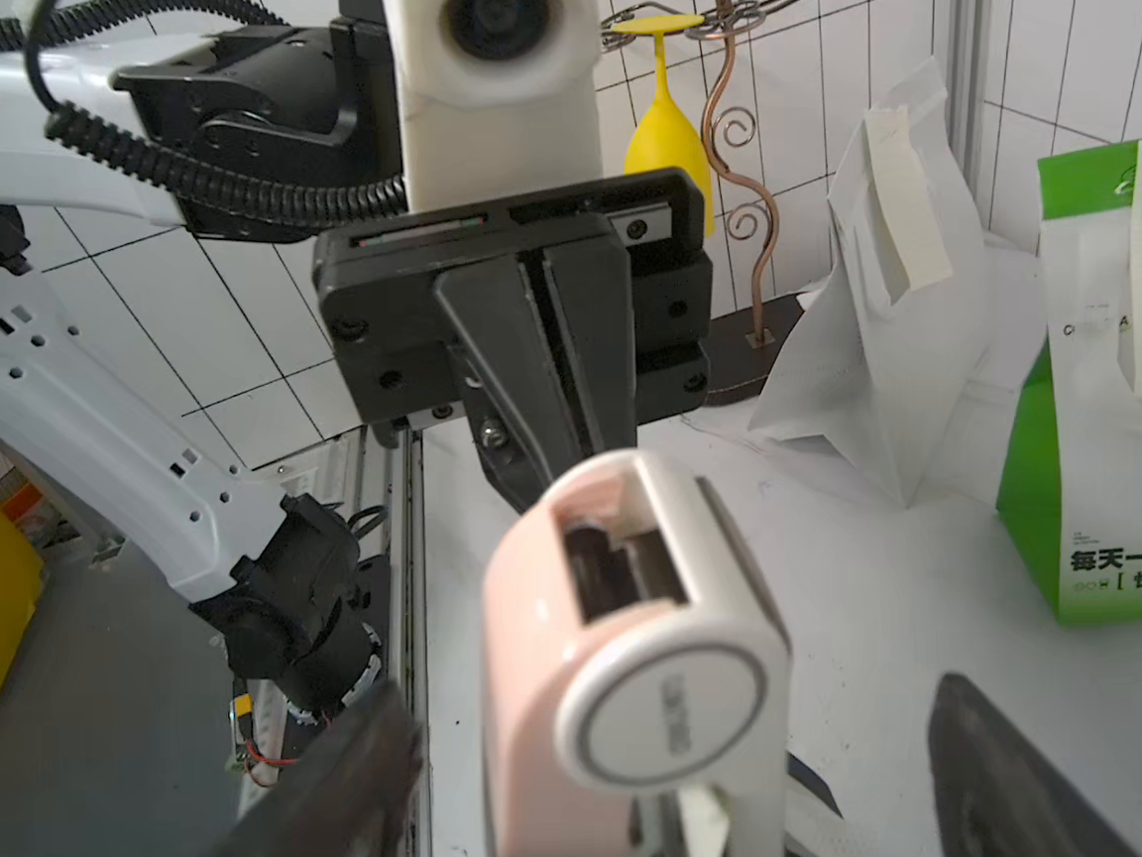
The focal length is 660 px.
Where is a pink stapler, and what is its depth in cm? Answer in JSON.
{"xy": [632, 624], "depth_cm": 6.7}
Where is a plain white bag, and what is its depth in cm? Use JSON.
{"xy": [883, 347], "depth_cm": 47.3}
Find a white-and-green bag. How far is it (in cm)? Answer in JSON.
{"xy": [1141, 488], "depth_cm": 38.1}
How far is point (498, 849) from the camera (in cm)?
7.8
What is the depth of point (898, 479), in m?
0.508
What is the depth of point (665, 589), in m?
0.071
